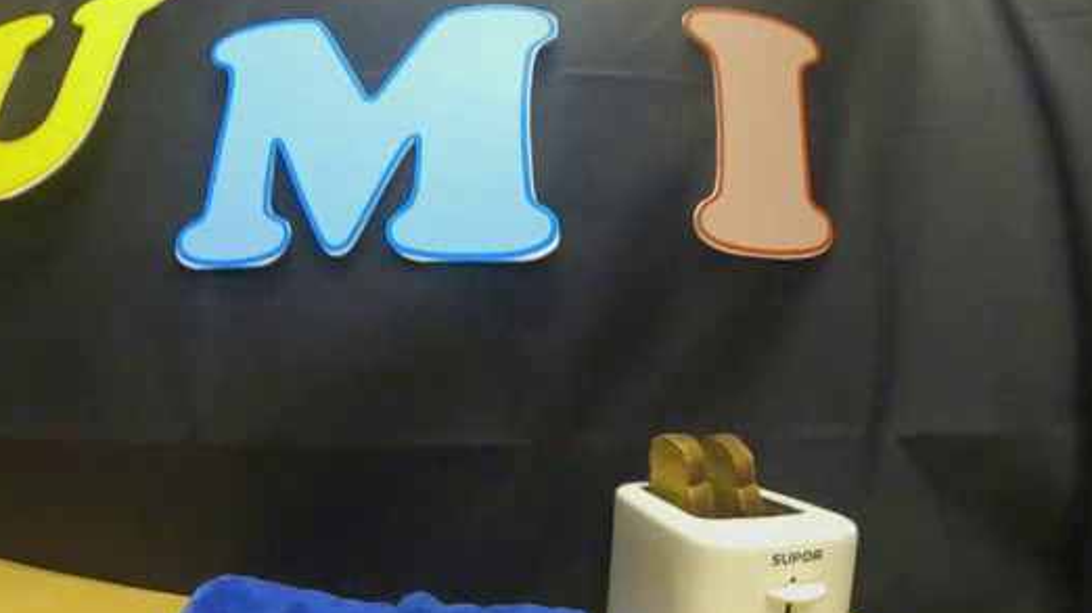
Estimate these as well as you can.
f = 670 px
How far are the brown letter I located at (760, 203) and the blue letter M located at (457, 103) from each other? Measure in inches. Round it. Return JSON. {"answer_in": 12}
